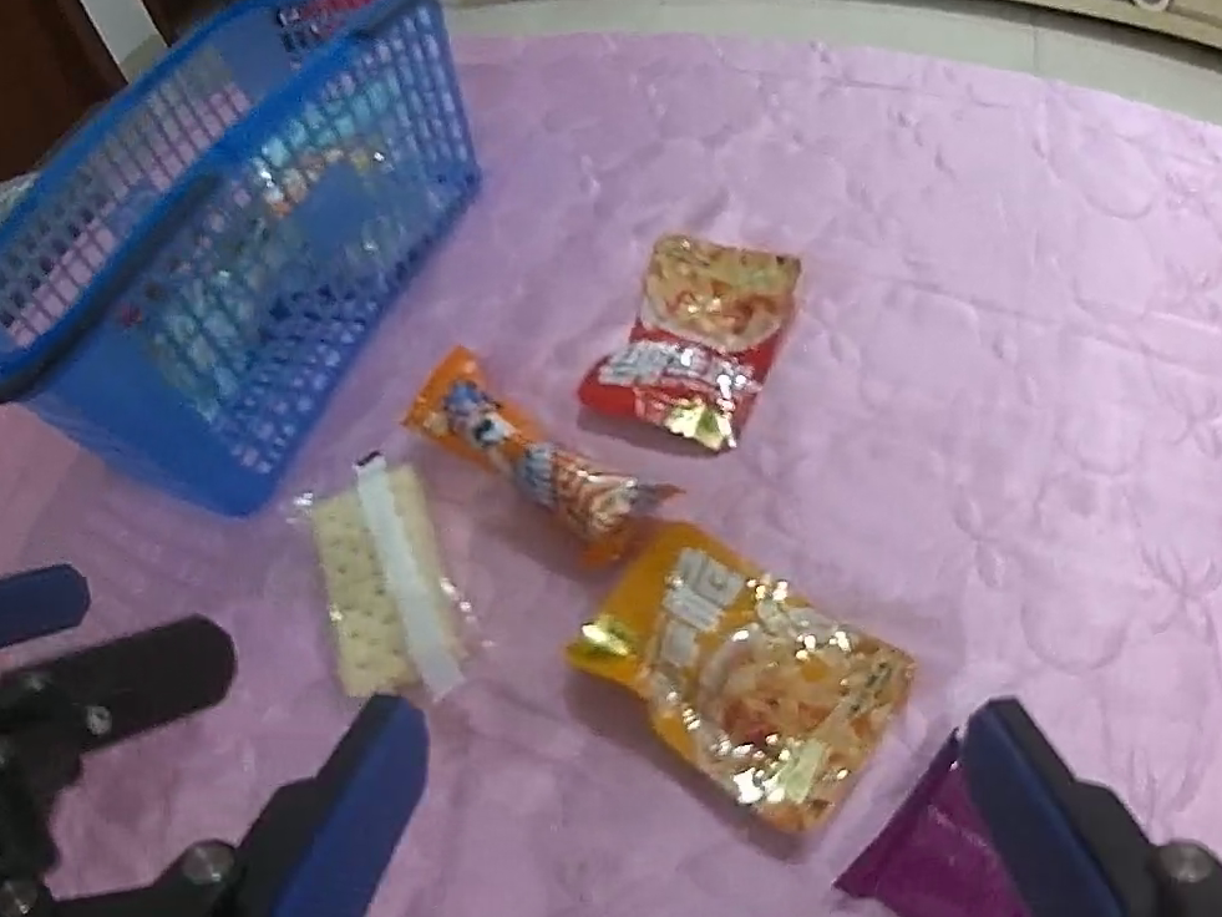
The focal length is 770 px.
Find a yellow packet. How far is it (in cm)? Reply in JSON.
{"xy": [776, 698], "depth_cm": 20.6}
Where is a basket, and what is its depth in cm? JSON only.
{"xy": [202, 259], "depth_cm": 20.1}
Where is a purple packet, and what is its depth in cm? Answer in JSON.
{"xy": [928, 867], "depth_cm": 17.2}
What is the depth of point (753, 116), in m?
0.351
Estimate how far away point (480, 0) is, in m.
1.492
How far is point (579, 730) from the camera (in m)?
0.208
